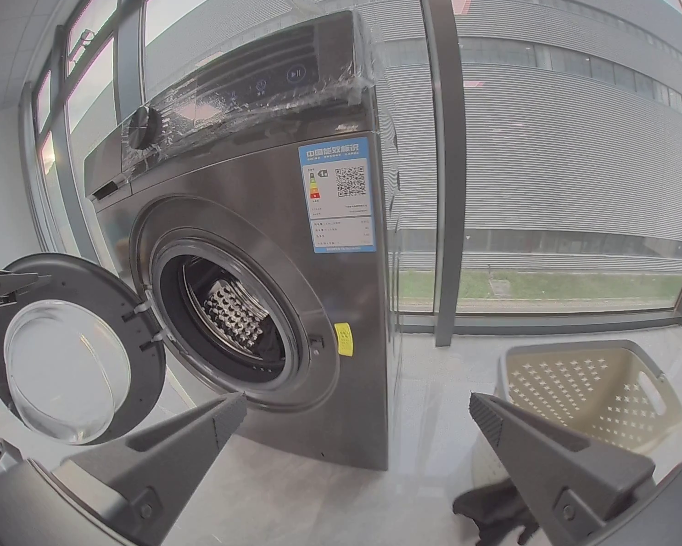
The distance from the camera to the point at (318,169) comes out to 21.5 cm.
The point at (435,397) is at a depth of 67.5 cm.
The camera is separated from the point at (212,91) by 19.9 cm.
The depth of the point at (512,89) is 53.5 cm.
